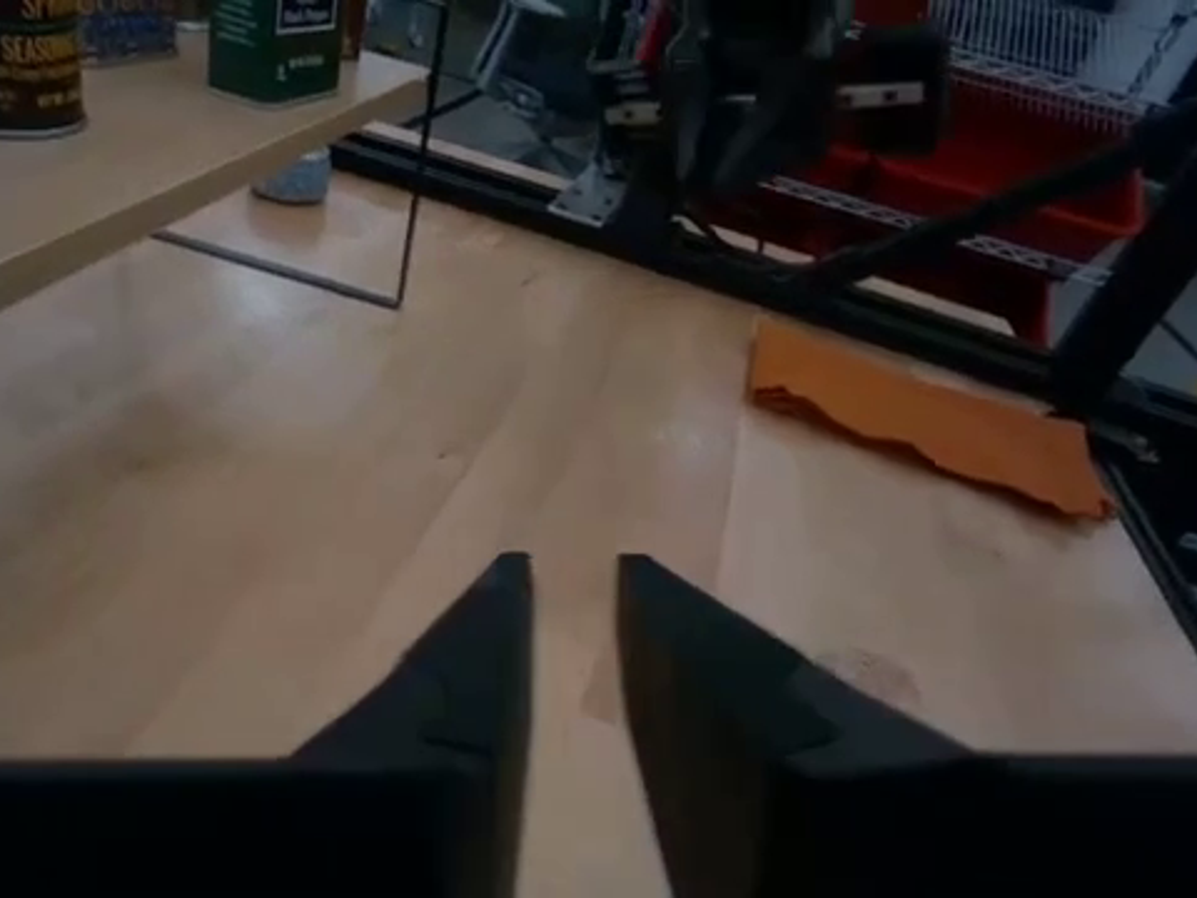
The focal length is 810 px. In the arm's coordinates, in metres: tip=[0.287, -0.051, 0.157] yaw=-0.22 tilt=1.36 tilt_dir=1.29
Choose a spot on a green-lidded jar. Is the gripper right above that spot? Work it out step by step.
Green-lidded jar: pixel (273, 36)
Spot straight below the gripper: below the picture
Error right in the picture ≈ -0.105 m
Error up in the picture ≈ 0.257 m
Picture right, in the arm's axes = (cos(yaw), sin(yaw)) = (cos(-0.22), sin(-0.22)) = (0.976, -0.218)
Picture up, in the arm's axes = (-sin(yaw), cos(yaw)) = (0.218, 0.976)
Move = error right · picture right + error up · picture up = -0.105 · (0.976, -0.218) + 0.257 · (0.218, 0.976) = (-0.046, 0.274) m
New position = tip + move = (0.287, -0.051) + (-0.046, 0.274) = (0.241, 0.223) m
Length of the move = √((-0.046)² + 0.274²) = 0.278 m
Lined up (within 0.02 m)? 0.278 ≥ 0.02, so no
